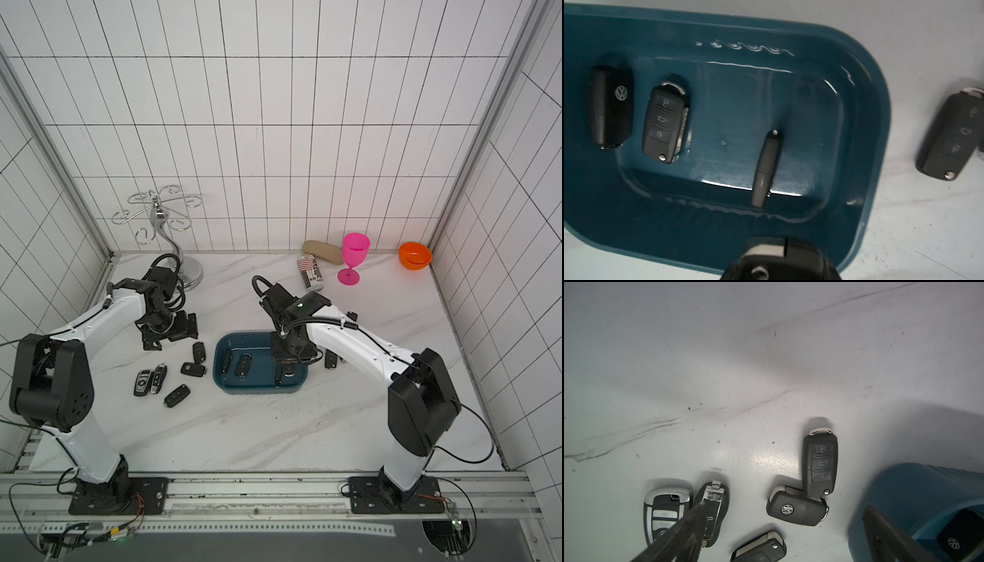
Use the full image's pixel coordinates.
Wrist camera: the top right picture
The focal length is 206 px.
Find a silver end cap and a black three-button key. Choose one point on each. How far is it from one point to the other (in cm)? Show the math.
Silver end cap: pixel (767, 251), depth: about 7.4 cm
Black three-button key: pixel (666, 121), depth: about 17.4 cm
Offset in the image plane: about 11.0 cm
Depth offset = 17.4 - 7.4 = 10.0 cm
Total distance = sqrt(offset in the image plane^2 + depth offset^2) = sqrt(11.0^2 + 10.0^2) = 14.9 cm
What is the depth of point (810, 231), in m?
0.19
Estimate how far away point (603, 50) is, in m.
0.16
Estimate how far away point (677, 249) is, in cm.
17.0
